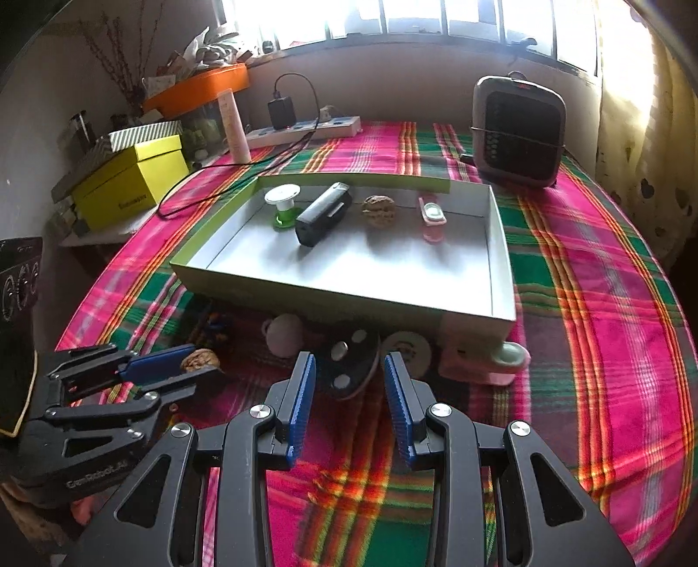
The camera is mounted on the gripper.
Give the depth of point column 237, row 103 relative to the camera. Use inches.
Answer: Maybe 21.1 in.
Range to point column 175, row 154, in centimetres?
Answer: Depth: 42.0 cm.
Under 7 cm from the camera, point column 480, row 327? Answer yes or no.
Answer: No
